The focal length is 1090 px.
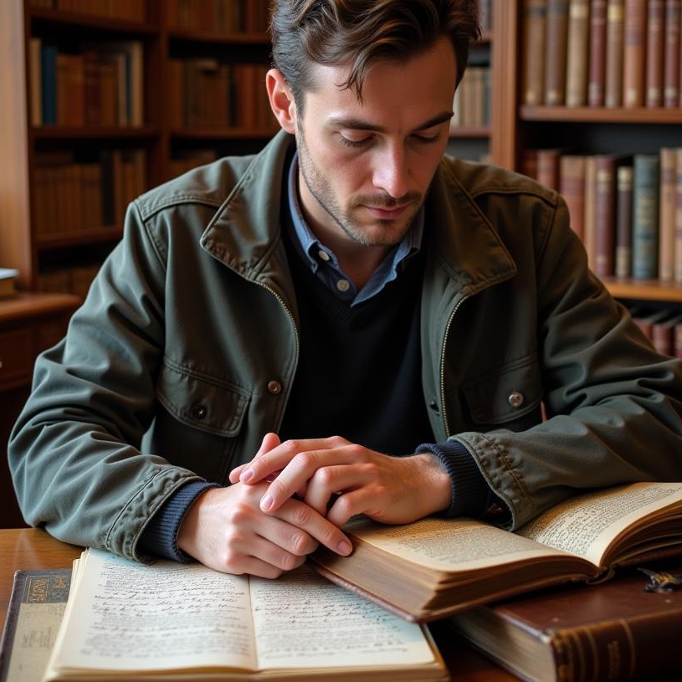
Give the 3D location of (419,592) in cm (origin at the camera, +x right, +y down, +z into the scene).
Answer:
(6, 20, 88)

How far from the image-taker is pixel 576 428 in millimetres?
1224

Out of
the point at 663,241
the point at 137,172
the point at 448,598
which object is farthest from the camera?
the point at 137,172

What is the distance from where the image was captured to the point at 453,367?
1.47 m

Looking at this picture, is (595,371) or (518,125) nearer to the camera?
(595,371)

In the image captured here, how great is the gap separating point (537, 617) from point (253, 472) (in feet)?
1.11

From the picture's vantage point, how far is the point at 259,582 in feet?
3.37

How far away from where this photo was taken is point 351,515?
1024 millimetres

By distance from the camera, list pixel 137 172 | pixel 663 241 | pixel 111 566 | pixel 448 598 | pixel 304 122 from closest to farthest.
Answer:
1. pixel 448 598
2. pixel 111 566
3. pixel 304 122
4. pixel 663 241
5. pixel 137 172

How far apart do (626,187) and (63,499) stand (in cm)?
195

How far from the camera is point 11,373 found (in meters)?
2.59

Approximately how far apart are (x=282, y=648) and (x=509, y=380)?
697mm

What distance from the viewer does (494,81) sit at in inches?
111

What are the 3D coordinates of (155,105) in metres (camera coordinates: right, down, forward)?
(-0.60, -0.76, 3.52)

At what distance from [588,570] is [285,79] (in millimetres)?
808

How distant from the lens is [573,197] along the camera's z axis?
279 cm

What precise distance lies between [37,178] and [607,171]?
1.56m

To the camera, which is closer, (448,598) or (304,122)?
(448,598)

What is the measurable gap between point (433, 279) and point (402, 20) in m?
0.36

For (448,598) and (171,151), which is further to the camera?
(171,151)

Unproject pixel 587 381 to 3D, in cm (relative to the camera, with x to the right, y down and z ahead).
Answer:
(32, 5, 142)

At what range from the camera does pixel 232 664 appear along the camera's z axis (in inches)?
32.9

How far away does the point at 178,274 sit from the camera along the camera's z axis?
4.78 feet
